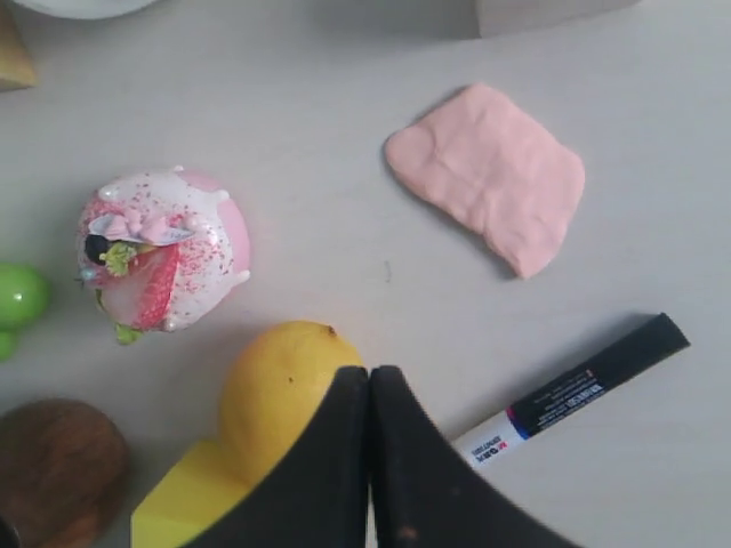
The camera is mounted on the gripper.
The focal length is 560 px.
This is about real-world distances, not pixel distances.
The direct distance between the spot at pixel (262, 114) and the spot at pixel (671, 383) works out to 20.8 cm.
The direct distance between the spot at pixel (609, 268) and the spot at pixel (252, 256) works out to 15.5 cm.
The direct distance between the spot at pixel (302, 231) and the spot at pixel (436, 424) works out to 10.7 cm.
